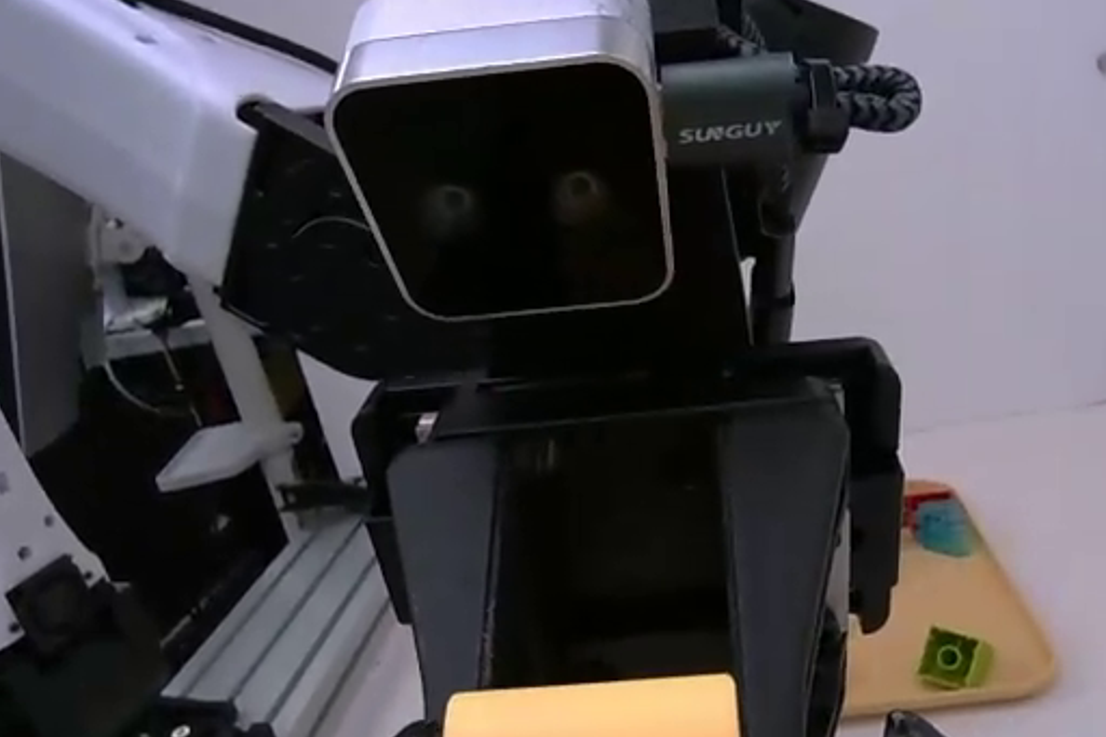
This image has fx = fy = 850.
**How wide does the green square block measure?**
3.9 cm

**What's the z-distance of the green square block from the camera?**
50.5 cm

